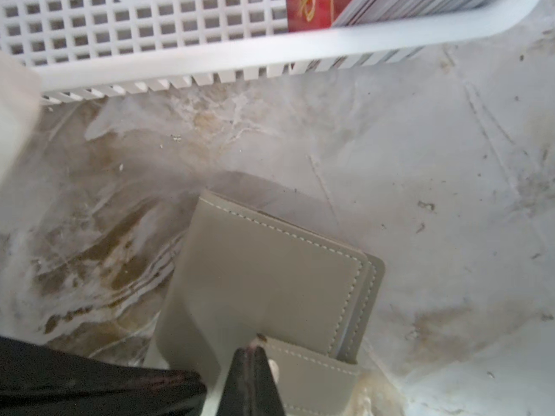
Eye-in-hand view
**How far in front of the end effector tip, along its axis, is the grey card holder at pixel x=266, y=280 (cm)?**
The grey card holder at pixel x=266, y=280 is 2.3 centimeters ahead.

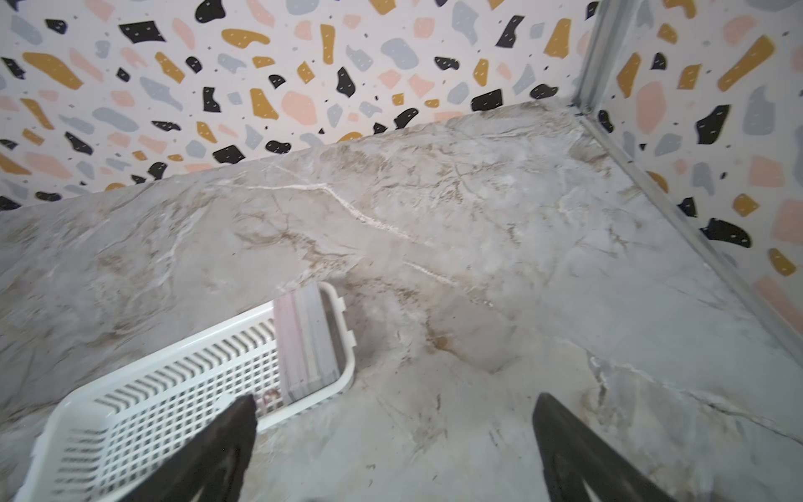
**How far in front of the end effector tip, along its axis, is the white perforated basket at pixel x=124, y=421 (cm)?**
The white perforated basket at pixel x=124, y=421 is 11.4 centimeters ahead.

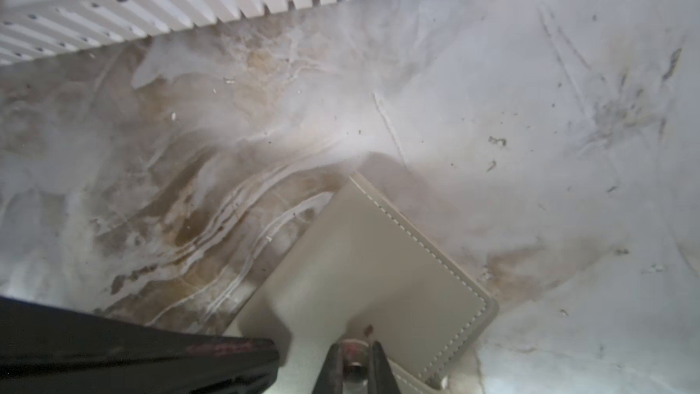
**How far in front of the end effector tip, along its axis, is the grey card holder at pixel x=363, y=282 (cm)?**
The grey card holder at pixel x=363, y=282 is 1.6 centimeters ahead.

